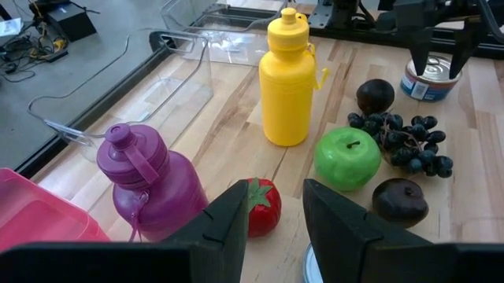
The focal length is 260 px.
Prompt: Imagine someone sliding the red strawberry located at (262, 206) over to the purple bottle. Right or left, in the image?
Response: left

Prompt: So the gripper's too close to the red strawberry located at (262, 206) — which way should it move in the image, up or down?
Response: up

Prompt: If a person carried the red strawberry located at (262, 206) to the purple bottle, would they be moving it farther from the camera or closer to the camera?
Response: closer

